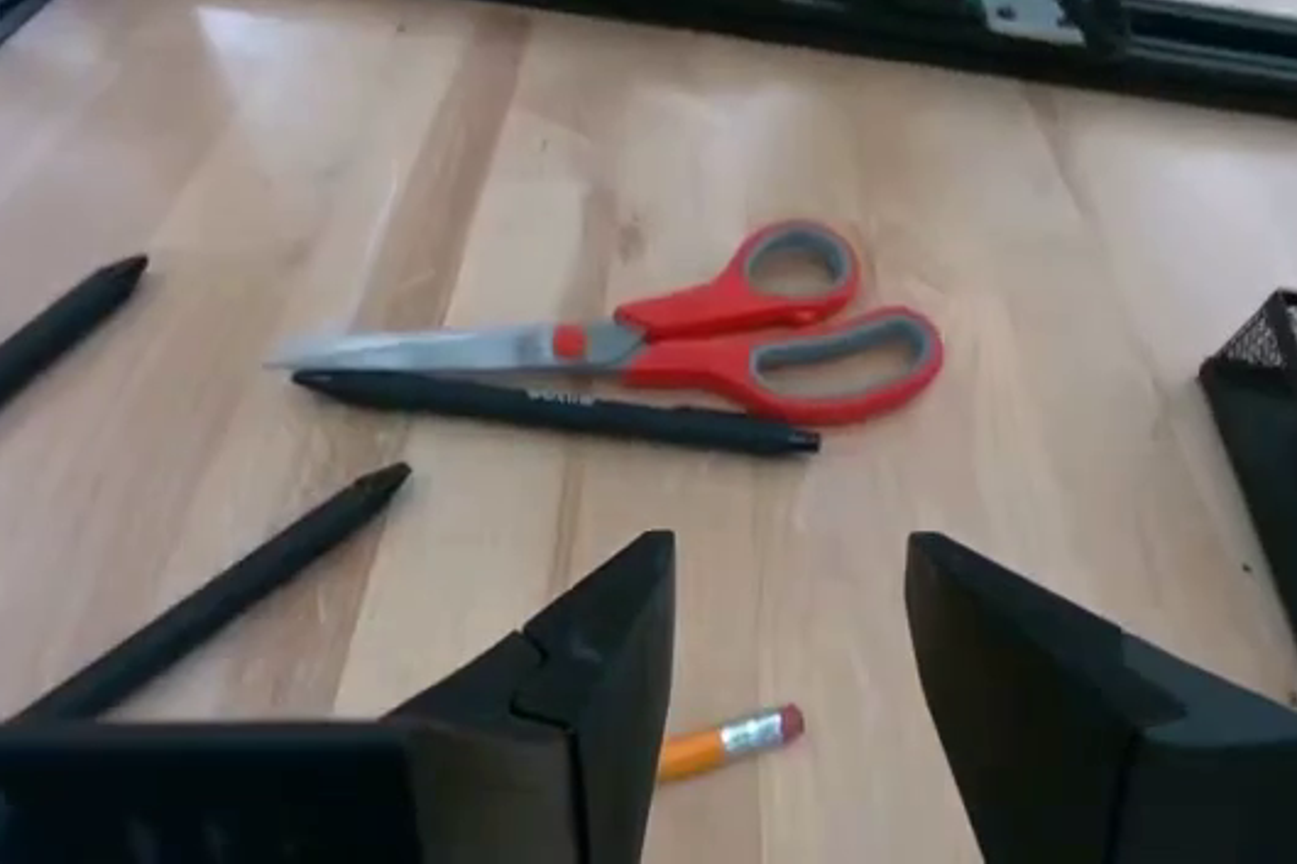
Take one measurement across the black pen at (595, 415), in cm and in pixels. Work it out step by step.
Real size ≈ 14.6 cm
Edge pixels: (292, 379), (819, 442)
Size in the image = √((819 - 292)² + (442 - 379)²) = 531 px
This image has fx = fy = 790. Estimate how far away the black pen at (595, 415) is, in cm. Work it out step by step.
Depth = focal length · real size / size in the image = 790 · 14.6 / 531 = 21.7 cm
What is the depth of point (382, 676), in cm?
17.7
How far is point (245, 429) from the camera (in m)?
0.208
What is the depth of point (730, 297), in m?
0.247
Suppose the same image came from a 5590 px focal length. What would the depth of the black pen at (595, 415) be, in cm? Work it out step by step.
Depth = focal length · real size / size in the image = 5590 · 14.6 / 531 = 153.7 cm
